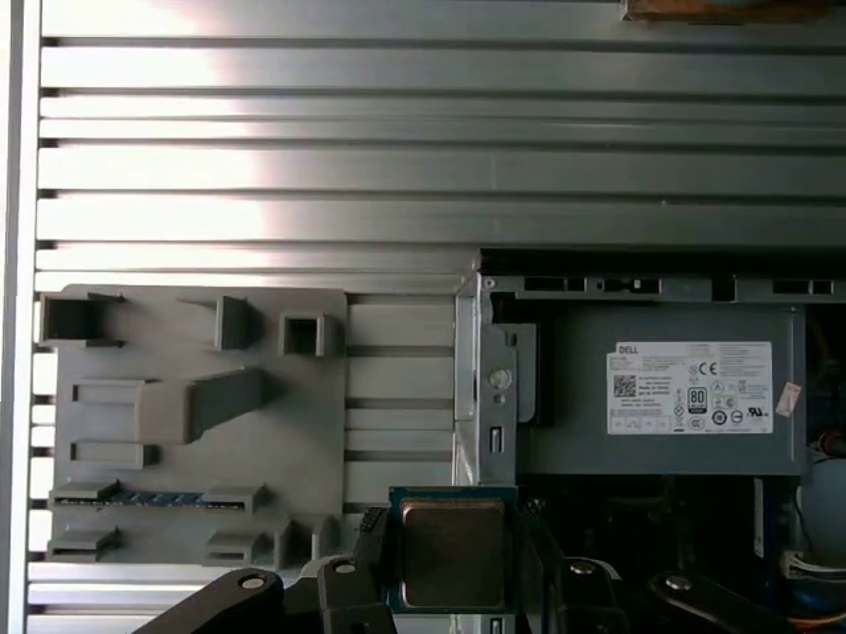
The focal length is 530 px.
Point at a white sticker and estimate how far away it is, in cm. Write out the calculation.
Location: (668, 386)
Opposite edges: (607, 388), (772, 388)
Size in the image = 772 - 607 = 165 px
True size ≈ 7.8 cm
Distance = focal length * true size / size in the image = 530 * 7.8 / 165 = 25.1 cm
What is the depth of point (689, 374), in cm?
24.2
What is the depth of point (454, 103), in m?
0.404
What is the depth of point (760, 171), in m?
0.402
